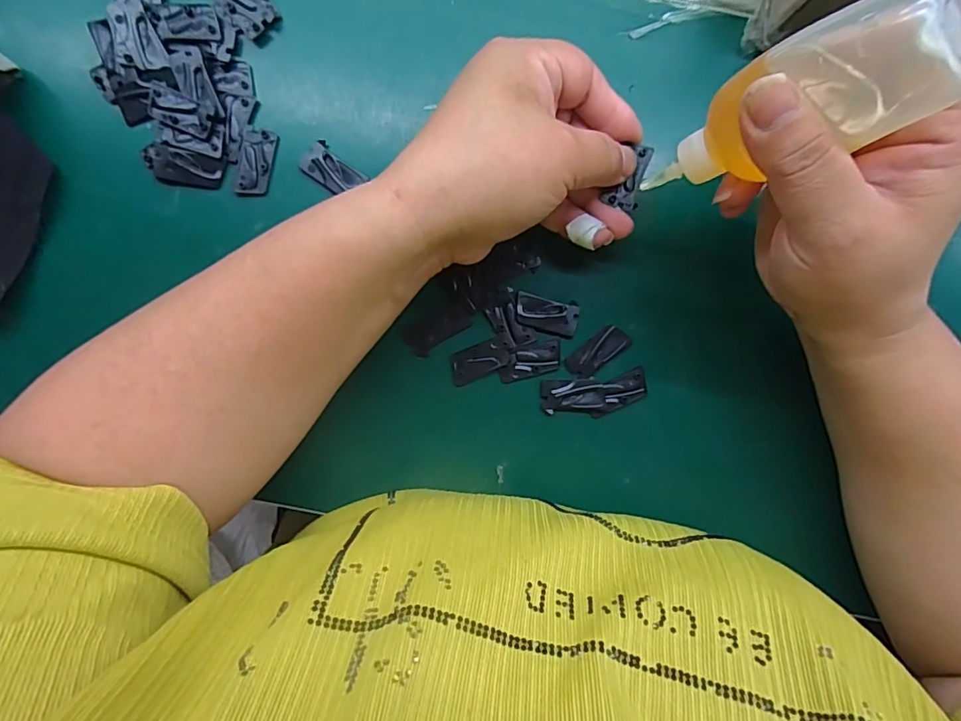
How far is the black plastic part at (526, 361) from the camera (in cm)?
28.5
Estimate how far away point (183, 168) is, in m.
0.27
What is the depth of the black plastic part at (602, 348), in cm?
28.3
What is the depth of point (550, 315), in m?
0.28
